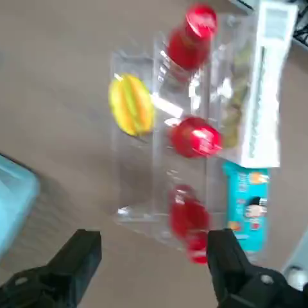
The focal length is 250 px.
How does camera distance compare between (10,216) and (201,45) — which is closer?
(201,45)

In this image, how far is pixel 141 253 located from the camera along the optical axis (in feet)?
1.646

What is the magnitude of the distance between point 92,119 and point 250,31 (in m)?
0.318

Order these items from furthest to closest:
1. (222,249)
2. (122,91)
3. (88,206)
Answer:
(88,206) > (122,91) > (222,249)

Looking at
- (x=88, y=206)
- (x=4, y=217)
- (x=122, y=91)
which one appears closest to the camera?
(x=4, y=217)

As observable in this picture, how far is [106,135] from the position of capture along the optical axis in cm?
47.5

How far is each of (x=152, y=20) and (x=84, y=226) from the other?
41.0cm

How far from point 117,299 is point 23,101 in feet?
1.413

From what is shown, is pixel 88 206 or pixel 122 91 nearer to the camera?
pixel 122 91

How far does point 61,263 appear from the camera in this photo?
4.16 inches

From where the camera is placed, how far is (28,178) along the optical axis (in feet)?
1.487

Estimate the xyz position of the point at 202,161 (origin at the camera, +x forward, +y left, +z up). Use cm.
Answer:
(48.2, -9.6, -1.4)

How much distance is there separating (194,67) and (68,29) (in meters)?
0.293

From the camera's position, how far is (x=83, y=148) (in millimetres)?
477

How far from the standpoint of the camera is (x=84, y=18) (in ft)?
1.488

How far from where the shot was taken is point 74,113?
470 mm

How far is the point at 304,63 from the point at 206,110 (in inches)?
8.29

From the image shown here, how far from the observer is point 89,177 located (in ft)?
1.586

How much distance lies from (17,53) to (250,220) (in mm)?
475

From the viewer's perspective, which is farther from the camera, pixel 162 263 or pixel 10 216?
pixel 162 263

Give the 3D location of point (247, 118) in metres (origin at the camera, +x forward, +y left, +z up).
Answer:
(0.229, -0.088, 0.034)

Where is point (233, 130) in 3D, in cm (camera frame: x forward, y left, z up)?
(26.4, -8.6, 2.6)

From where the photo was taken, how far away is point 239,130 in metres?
0.246
